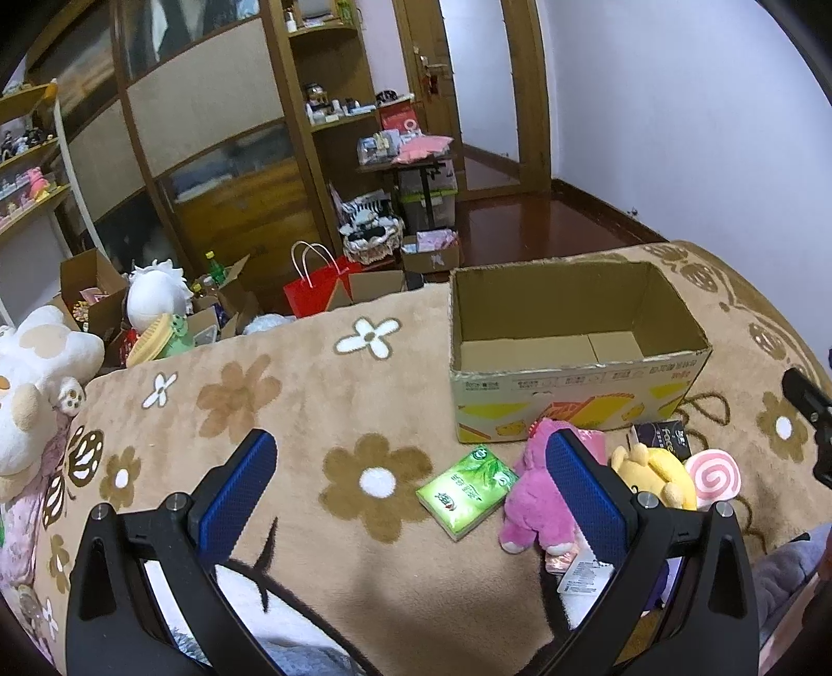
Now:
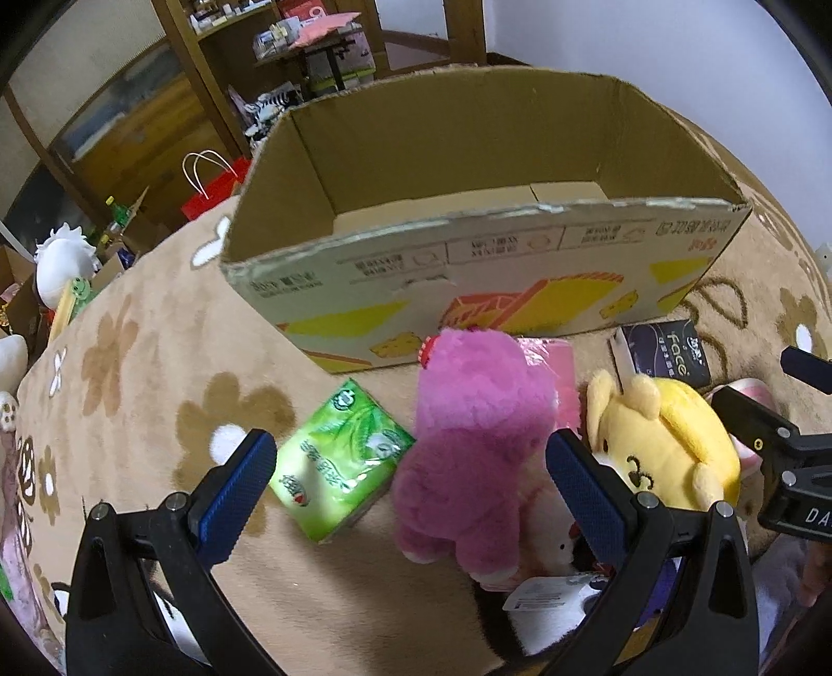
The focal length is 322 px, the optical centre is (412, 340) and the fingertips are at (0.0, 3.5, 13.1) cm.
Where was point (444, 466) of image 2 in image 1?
[538, 490]
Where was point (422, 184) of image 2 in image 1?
[522, 331]
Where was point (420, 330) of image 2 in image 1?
[527, 419]
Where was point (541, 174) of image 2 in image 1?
[597, 326]
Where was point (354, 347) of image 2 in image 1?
[489, 425]
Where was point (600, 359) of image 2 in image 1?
[621, 444]
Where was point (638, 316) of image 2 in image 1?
[645, 419]
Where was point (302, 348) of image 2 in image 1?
[460, 422]
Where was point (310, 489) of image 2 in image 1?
[457, 500]
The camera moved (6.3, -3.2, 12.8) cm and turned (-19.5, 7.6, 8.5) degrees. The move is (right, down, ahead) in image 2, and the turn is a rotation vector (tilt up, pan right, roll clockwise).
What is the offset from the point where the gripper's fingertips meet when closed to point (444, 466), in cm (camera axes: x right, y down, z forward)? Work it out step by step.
Same point in image 1: (538, 490)
Lens distortion: too large to triangulate
Estimated depth ≈ 11.7 cm
Right of the camera ≈ 1.2 cm
Down from the camera ≈ 4.9 cm
From the fingertips = (right, down, depth) − fingertips = (1.2, 4.9, 11.7) − (0.0, 3.5, 13.1) = (1.2, 1.4, -1.4) cm
Would closing now pinch that exact spot? yes
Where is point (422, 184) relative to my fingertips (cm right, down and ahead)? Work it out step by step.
Same point in image 1: (522, 331)
Lens distortion: too large to triangulate
Estimated depth ≈ 23.0 cm
Right of the camera ≈ 0.8 cm
Down from the camera ≈ -12.1 cm
From the fingertips = (right, down, depth) − fingertips = (0.8, -12.1, 23.0) − (0.0, 3.5, 13.1) = (0.8, -15.6, 9.9) cm
Would closing now pinch that exact spot? no
